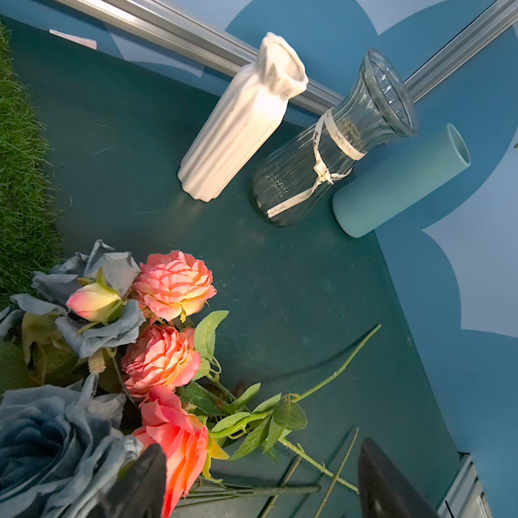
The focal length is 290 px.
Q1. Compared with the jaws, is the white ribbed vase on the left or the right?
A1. left

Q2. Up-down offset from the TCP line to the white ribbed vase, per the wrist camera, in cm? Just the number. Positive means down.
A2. -9.0

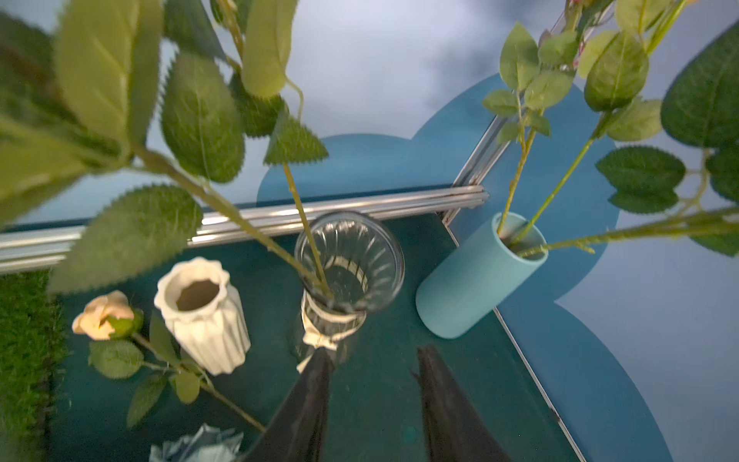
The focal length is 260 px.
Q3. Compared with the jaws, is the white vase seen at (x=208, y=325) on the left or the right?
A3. left

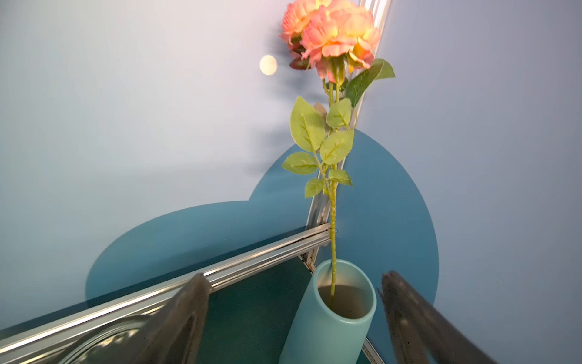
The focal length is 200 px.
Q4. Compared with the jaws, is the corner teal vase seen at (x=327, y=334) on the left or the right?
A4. right

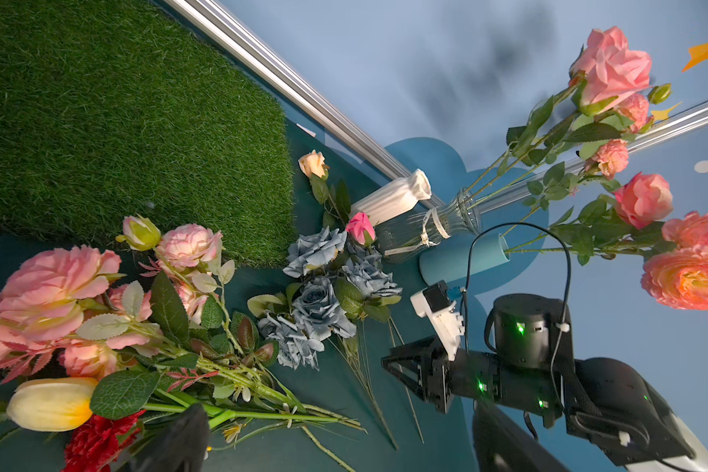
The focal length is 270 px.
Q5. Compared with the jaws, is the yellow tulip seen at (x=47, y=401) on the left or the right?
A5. left

